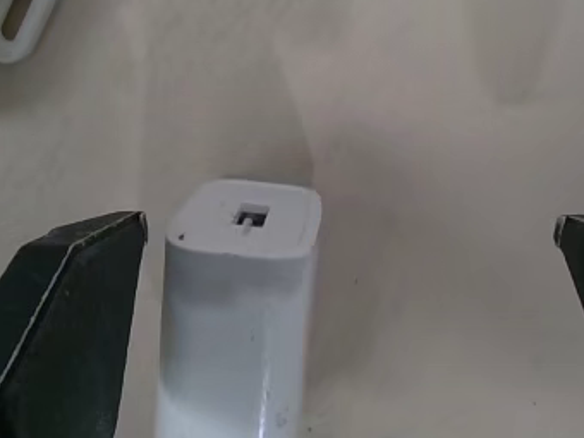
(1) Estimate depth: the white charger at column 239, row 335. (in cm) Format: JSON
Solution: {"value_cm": 10.1}
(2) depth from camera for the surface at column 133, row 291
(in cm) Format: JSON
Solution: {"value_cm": 9.2}
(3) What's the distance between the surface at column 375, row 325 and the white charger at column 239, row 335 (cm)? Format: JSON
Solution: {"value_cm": 4.3}
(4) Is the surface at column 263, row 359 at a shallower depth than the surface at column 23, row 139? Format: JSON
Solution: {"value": true}
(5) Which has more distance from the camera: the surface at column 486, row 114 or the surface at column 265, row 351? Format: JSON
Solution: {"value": "surface at column 486, row 114"}
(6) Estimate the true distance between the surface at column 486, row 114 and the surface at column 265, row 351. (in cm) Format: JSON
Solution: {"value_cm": 6.1}
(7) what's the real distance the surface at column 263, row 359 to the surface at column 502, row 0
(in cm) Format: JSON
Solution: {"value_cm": 7.5}
